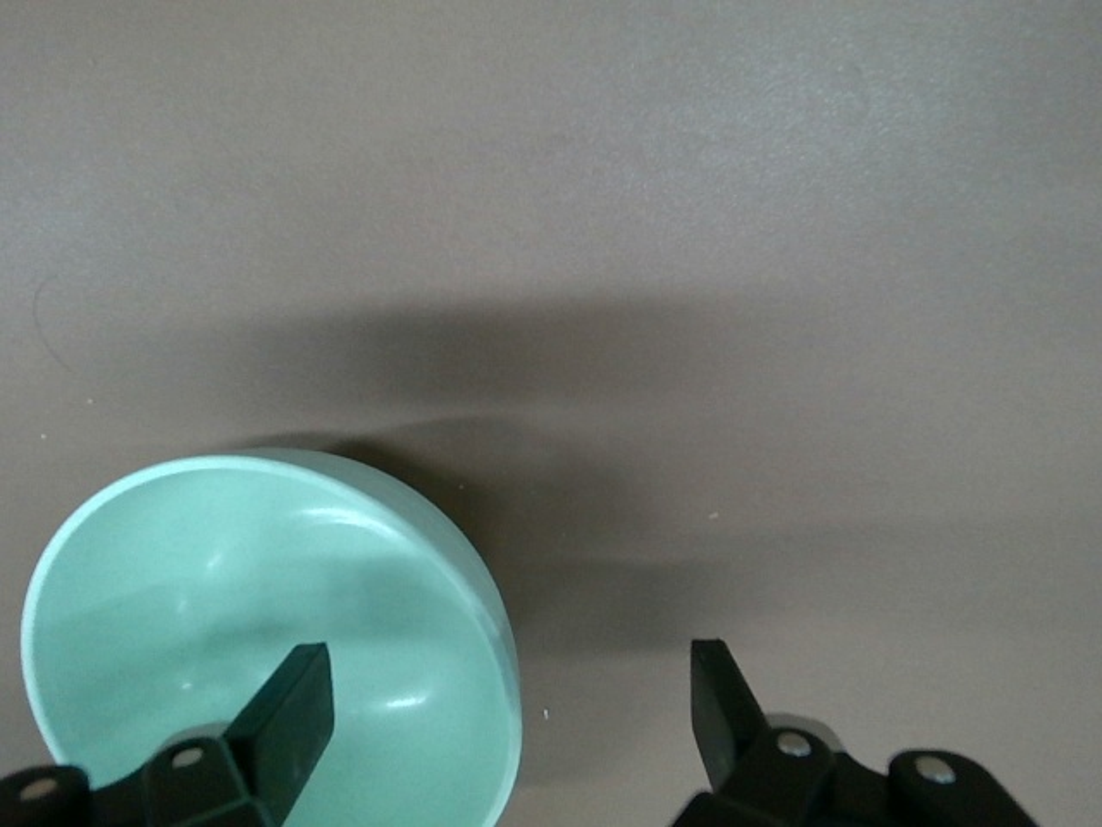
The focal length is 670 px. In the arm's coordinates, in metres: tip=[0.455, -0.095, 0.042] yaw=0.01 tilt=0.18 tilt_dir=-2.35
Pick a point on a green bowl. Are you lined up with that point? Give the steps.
Green bowl: at (209, 603)
Spot straight below the gripper: (511, 658)
Gap right in the picture ≈ -0.107 m
Gap up in the picture ≈ -0.012 m (as if seen from straight overhead; perspective puts the point's pixel above the landing spot)
Picture right, in the arm's axes = (cos(yaw), sin(yaw)) = (cos(0.01), sin(0.01)) = (1.000, 0.010)
Picture up, in the arm's axes = (-sin(yaw), cos(yaw)) = (-0.010, 1.000)
Move = gap right × picture right + gap up × picture up = -0.107 × (1.000, 0.010) + (-0.012) × (-0.010, 1.000) = (-0.107, -0.013) m
Goal = tip + move = (0.455, -0.095) + (-0.107, -0.013) = (0.348, -0.108) m
Length of the move = √((-0.107)² + (-0.013)²) = 0.108 m
Lined up (within 0.02 m)? 0.108 ≥ 0.02, so no
